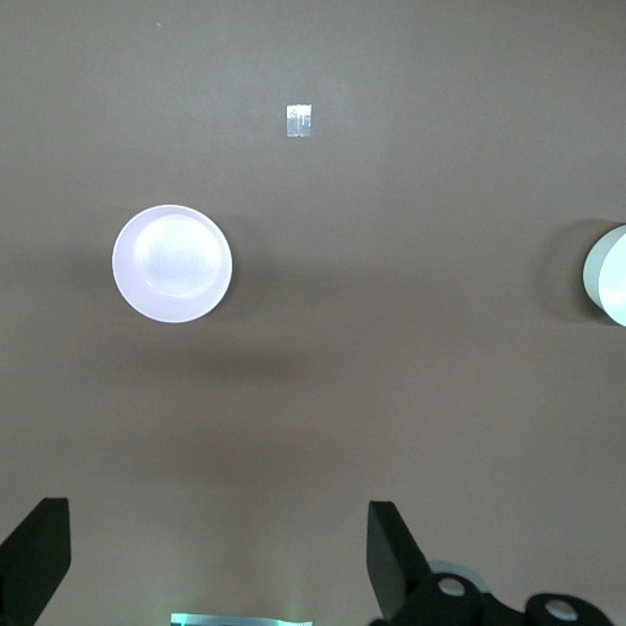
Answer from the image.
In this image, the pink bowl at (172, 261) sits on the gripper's left.
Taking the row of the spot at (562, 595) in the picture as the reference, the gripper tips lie above it.
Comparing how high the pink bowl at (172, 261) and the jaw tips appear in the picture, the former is higher.
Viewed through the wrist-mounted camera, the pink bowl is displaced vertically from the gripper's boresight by 3.5in up.
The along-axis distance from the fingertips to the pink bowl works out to 15.5in.
